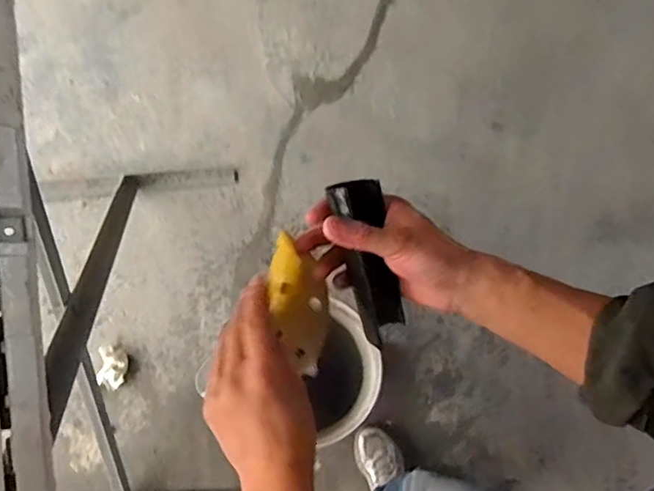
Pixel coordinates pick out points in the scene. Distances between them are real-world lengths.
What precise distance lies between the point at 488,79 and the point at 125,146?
3.575ft

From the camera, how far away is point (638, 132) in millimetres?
1610

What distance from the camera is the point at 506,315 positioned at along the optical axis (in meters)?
0.422

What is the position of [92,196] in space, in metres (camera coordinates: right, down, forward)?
(-0.664, -0.138, 1.488)

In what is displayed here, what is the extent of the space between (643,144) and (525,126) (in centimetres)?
34.4

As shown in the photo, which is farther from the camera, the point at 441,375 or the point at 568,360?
the point at 441,375

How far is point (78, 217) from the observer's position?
1477 millimetres

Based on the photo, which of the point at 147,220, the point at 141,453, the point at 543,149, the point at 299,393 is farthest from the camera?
the point at 543,149

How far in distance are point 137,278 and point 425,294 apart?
46.27 inches

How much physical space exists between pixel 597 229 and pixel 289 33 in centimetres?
106.9

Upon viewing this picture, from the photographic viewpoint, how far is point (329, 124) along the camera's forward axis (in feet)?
5.123

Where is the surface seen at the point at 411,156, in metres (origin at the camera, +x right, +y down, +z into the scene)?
(0.242, -0.254, 1.545)

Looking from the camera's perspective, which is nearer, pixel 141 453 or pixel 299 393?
pixel 299 393

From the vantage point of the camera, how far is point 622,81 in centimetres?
159.6

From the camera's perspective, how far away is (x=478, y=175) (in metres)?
1.606

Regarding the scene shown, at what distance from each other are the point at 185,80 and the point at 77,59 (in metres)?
0.337

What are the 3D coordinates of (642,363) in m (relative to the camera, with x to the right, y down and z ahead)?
(0.220, 0.083, 0.385)

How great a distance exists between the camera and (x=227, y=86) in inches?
60.22

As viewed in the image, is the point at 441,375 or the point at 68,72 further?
the point at 68,72

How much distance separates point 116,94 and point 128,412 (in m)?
0.898

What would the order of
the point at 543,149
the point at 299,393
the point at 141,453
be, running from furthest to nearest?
1. the point at 543,149
2. the point at 141,453
3. the point at 299,393

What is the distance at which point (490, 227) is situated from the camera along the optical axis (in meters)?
1.544

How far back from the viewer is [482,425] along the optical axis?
1410mm
